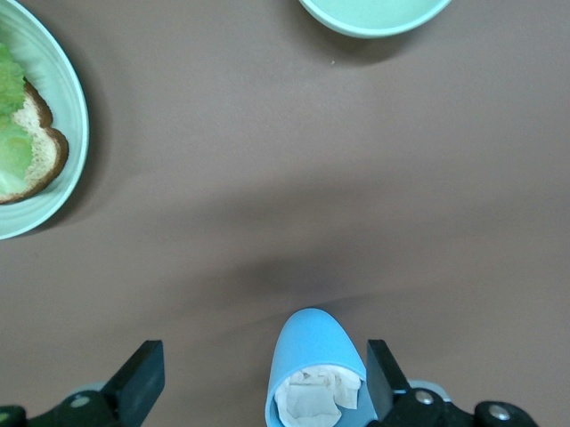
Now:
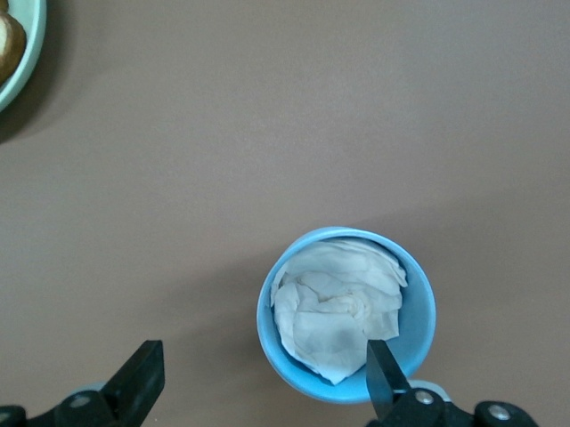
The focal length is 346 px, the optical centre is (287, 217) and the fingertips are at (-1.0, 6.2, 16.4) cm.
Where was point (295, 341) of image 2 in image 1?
[287, 409]
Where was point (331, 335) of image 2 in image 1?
[311, 401]
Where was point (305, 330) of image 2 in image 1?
[293, 397]
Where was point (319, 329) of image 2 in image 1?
[303, 396]
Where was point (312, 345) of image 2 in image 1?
[298, 410]
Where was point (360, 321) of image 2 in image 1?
[331, 390]
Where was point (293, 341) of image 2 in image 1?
[286, 411]
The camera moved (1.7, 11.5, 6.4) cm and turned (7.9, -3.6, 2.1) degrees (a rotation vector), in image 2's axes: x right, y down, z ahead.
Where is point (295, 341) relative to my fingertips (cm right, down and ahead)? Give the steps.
Same point in image 1: (287, 409)
Lens distortion: small
Without the rotation = (287, 409) rotated by (-7.9, 3.6, -2.1) degrees = (318, 477)
Disparity in y = 477 − 341 = 136 px
Pixels from centre = 477 − 217 = 260 px
Depth = (focal length × move down − pixels from centre × move ahead) / disparity = (346 × 11.5 − 260 × 6.4) / 136 = (3979 − 1664) / 136 = 2315 / 136 = 17.0 cm
Right of the camera = (x − centre x) × depth / focal length = (295 − 287) × 17.0 / 346 = 0.4 cm
Down from the camera = (y − centre y) × depth / focal length = (341 − 217) × 17.0 / 346 = 6.1 cm
From the fingertips = (right, down, depth) − fingertips = (0.4, 6.1, 17.0) − (-1.0, 6.2, 16.4) = (1.4, -0.1, 0.6) cm
If I closed now, would that point be between the fingertips? maybe
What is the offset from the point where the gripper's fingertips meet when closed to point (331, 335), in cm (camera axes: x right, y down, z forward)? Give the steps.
Same point in image 1: (311, 401)
Lens distortion: small
Without the rotation = (311, 401) rotated by (-7.9, 3.6, -2.1) degrees = (345, 468)
Disparity in y = 468 − 335 = 133 px
Pixels from centre = 468 − 217 = 251 px
Depth = (focal length × move down − pixels from centre × move ahead) / disparity = (346 × 11.5 − 251 × 6.4) / 133 = (3979 − 1606.4) / 133 = 2372.6 / 133 = 17.8 cm
Right of the camera = (x − centre x) × depth / focal length = (331 − 287) × 17.8 / 346 = 2.3 cm
Down from the camera = (y − centre y) × depth / focal length = (335 − 217) × 17.8 / 346 = 6.1 cm
From the fingertips = (right, down, depth) − fingertips = (2.3, 6.1, 17.8) − (-1.0, 6.2, 16.4) = (3.3, -0.1, 1.4) cm
If I closed now, would that point be between the fingertips? maybe
